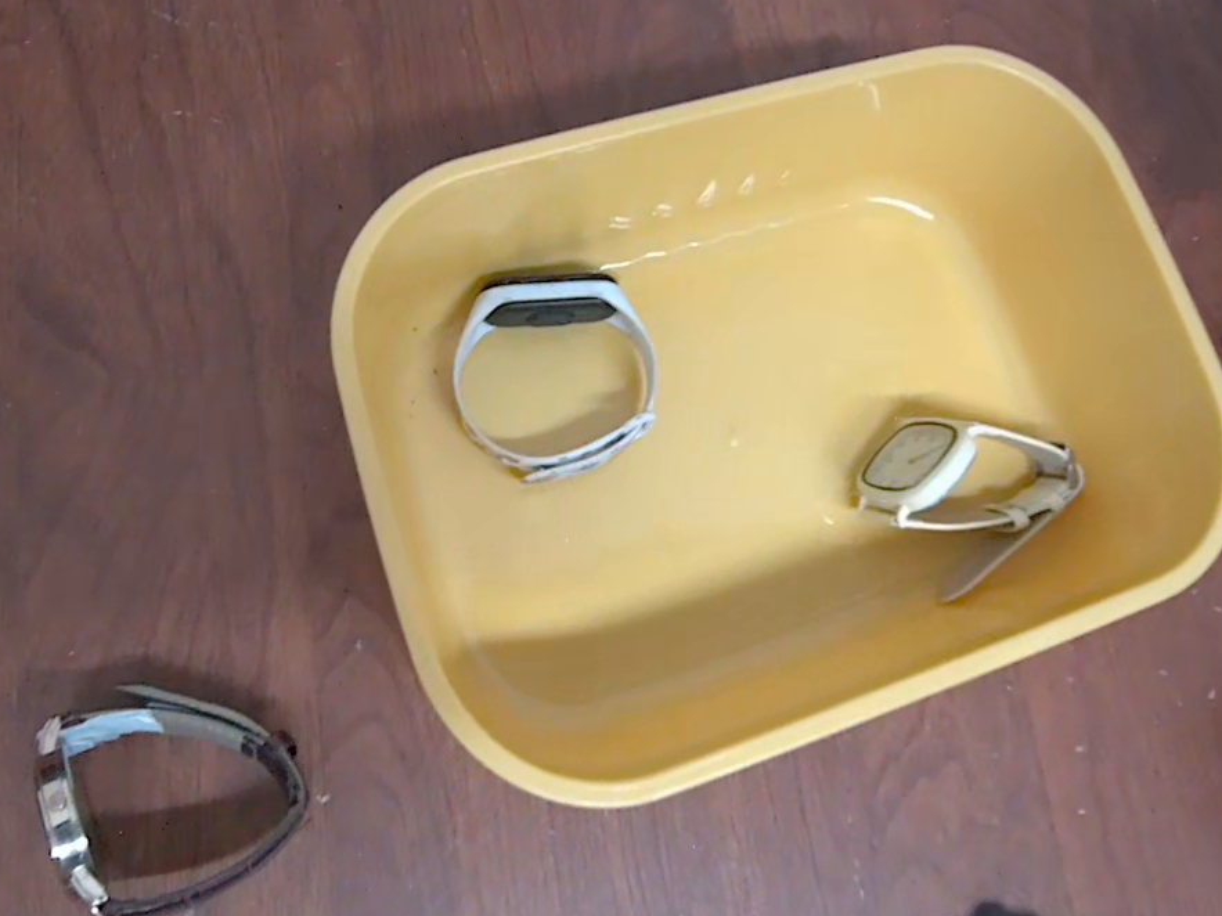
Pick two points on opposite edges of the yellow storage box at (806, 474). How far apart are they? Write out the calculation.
True span ≈ 16.7 cm
Edge pixels: (690, 103), (881, 714)
Apparent span = √((881 - 690)² + (714 - 103)²) = 640 px
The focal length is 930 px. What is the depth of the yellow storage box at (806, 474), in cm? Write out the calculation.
Depth = focal length × true span / apparent span = 930 × 16.7 / 640 = 24.3 cm
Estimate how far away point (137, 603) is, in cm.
27.7
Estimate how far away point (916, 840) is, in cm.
29.1
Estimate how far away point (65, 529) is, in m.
0.279
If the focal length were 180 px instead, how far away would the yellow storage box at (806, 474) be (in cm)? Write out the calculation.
Depth = focal length × true span / apparent span = 180 × 16.7 / 640 = 4.7 cm
